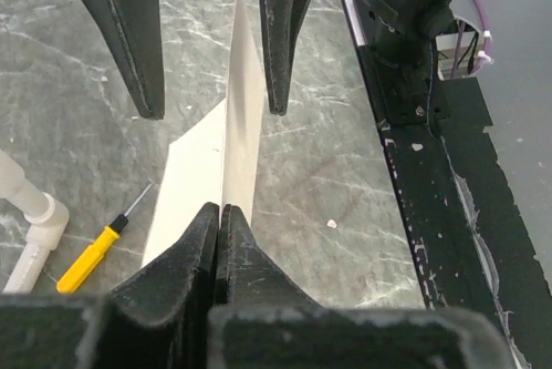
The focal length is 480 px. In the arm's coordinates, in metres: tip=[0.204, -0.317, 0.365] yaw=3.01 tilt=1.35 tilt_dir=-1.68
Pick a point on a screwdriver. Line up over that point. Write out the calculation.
Screwdriver: pixel (93, 255)
Going straight down, the gripper lands at: (276, 336)
Gap right in the picture: about -0.187 m
Gap up in the picture: about 0.077 m
Picture right, in the arm's axes = (cos(yaw), sin(yaw)) = (cos(3.01), sin(3.01)) = (-0.991, 0.131)
Picture up, in the arm's axes = (-sin(yaw), cos(yaw)) = (-0.131, -0.991)
Move = gap right * picture right + gap up * picture up = -0.187 * (-0.991, 0.131) + 0.077 * (-0.131, -0.991) = (0.175, -0.101) m
Target = tip + move = (0.204, -0.317) + (0.175, -0.101) = (0.379, -0.418) m
Distance to move = sqrt(0.175^2 + (-0.101)^2) = 0.202 m
Lined up to begin with (within 0.02 m)? 0.202 >= 0.02, so no
